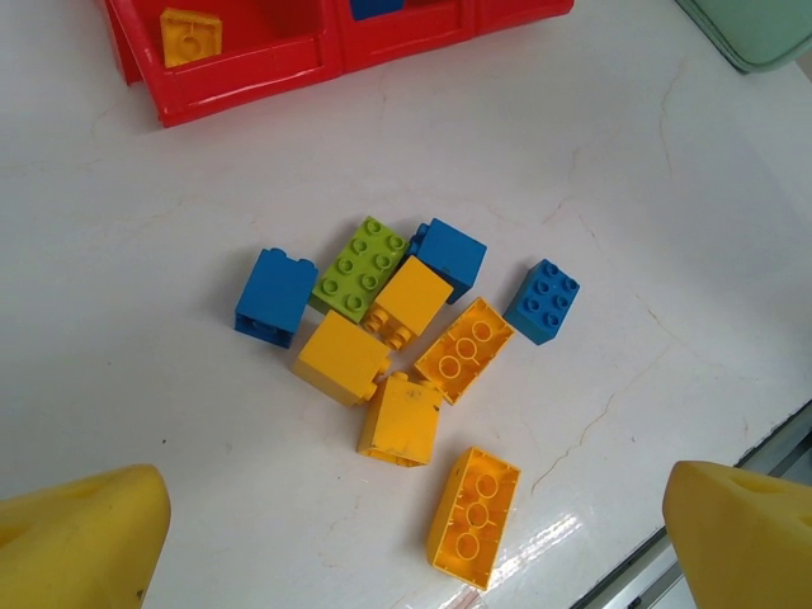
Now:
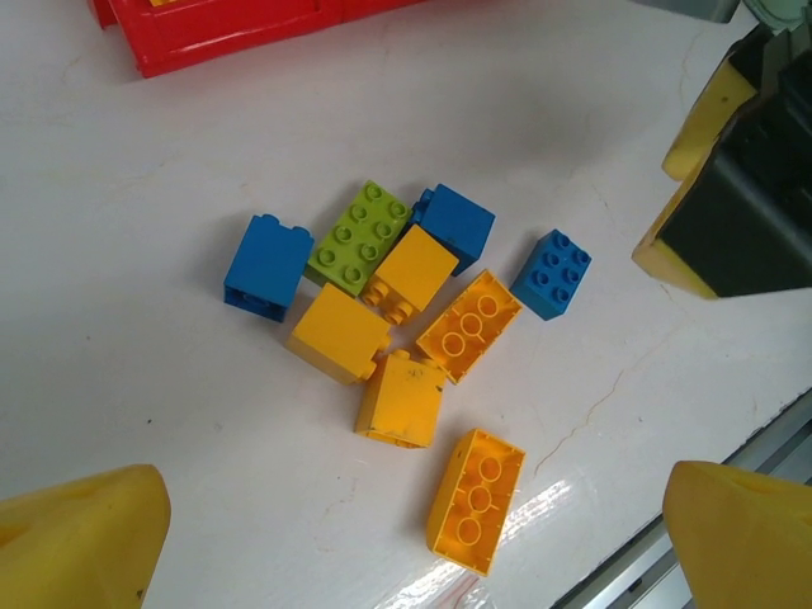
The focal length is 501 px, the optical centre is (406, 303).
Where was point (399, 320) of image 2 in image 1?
[398, 345]
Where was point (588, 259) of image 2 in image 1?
[576, 286]
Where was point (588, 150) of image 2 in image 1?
[574, 185]
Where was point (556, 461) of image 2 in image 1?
[552, 480]
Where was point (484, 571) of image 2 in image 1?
[483, 585]
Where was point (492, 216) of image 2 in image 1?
[484, 247]
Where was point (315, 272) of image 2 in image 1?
[319, 300]
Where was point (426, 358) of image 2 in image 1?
[424, 380]
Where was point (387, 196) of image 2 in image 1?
[386, 230]
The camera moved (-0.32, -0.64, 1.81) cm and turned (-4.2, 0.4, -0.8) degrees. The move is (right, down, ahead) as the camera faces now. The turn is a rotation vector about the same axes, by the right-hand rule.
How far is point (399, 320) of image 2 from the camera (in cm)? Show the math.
In image 1: (398, 345)
Lens distortion: small
Without the rotation = (398, 345) rotated by (4.2, -0.4, 0.8) degrees = (394, 308)
Parallax in y = 308 - 320 = -12 px
Pixels from centre = 308 - 303 = 5 px
Depth = (focal length * move down - pixels from centre * move ahead) / parallax = (501 * (-0.64) - 5 * 1.81) / (-12) = (-320.64 - 9.05) / (-12) = -329.69 / (-12) = 27.5 cm
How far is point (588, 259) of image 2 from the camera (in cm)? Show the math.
In image 1: (576, 286)
Lens distortion: small
Without the rotation = (576, 286) rotated by (4.2, -0.4, 0.8) degrees = (573, 252)
Parallax in x = 573 - 588 = -15 px
Pixels from centre = 573 - 406 = 167 px
Depth = (focal length * move right - pixels from centre * move ahead) / parallax = (501 * (-0.32) - 167 * 1.81) / (-15) = (-160.32 - 302.27) / (-15) = -462.59 / (-15) = 30.8 cm
